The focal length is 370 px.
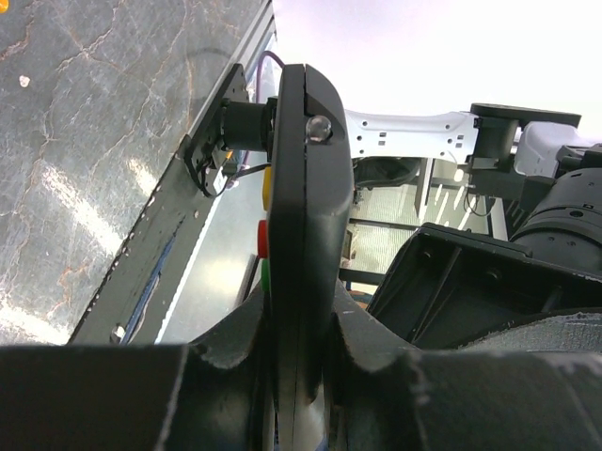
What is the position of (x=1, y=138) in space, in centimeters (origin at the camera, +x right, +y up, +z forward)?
(-17.4, 5.0, 20.8)

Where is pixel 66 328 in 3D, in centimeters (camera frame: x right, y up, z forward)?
(-18.1, -7.7, 27.4)

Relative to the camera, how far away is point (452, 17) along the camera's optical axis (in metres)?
0.61

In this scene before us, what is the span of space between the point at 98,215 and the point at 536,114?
1.611ft

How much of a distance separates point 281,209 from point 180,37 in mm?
391

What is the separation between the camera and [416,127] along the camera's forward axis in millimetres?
456

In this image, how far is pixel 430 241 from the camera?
171mm

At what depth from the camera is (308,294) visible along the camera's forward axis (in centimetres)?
7.1

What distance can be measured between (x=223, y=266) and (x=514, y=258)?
48.6cm

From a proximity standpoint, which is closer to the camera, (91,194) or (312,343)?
(312,343)

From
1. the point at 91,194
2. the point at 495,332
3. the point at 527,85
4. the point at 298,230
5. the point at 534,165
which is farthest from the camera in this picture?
the point at 527,85

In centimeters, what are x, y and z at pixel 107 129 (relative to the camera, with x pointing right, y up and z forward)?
(-15.8, 7.7, 29.1)

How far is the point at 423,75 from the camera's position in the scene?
70.4 centimetres

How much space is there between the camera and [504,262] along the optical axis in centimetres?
15.0

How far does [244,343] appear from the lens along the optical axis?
0.08 meters

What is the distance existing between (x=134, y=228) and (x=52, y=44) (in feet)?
0.53

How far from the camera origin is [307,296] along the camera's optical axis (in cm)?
7.1

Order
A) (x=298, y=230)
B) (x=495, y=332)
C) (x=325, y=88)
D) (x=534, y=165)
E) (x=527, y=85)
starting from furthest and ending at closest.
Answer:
(x=527, y=85) > (x=534, y=165) > (x=495, y=332) > (x=325, y=88) > (x=298, y=230)

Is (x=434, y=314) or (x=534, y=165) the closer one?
(x=434, y=314)

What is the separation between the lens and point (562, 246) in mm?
180

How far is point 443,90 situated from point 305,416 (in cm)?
74.8

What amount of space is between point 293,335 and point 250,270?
667 mm

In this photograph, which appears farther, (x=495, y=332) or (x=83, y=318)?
(x=83, y=318)
